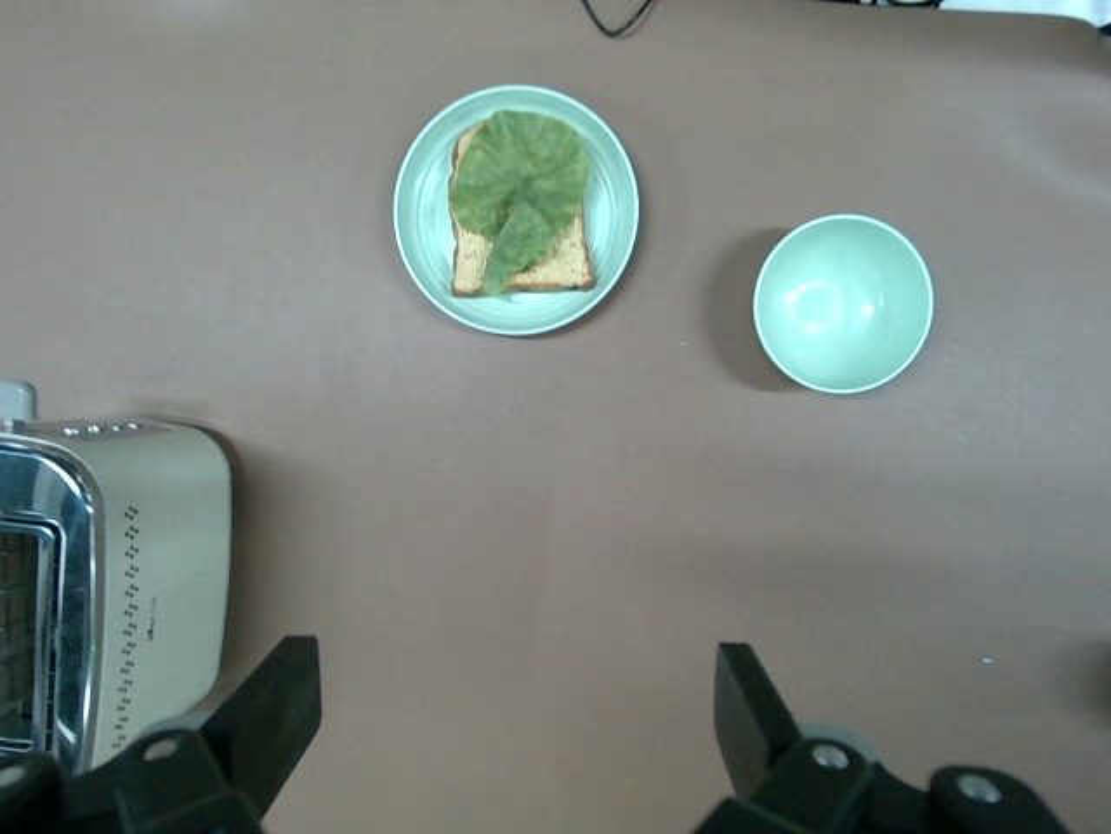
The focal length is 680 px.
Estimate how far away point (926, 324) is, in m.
0.502
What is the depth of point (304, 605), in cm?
59.2
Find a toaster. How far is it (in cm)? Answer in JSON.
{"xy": [113, 504], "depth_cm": 42.9}
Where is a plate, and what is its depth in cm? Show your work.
Position in the image: (422, 218)
Opposite edges: (516, 86), (516, 334)
Span in pixels = 334 − 86 = 248 px
True span ≈ 19.8 cm
Depth = focal length × true span / span in pixels = 680 × 19.8 / 248 = 54.3 cm
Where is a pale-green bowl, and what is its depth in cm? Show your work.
Position in the image: (842, 304)
Opposite edges: (754, 304), (933, 304)
Span in pixels = 933 − 754 = 179 px
True span ≈ 13.2 cm
Depth = focal length × true span / span in pixels = 680 × 13.2 / 179 = 50.1 cm
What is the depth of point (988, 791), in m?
0.095
